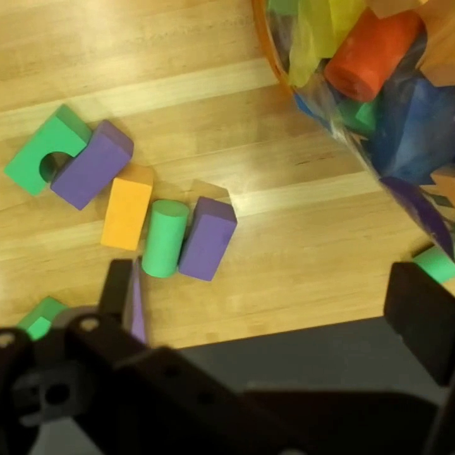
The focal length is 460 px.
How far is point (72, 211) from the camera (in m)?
0.483
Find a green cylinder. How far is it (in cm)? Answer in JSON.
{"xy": [164, 239], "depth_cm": 45.5}
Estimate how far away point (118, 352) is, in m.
0.103
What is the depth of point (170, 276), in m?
0.527
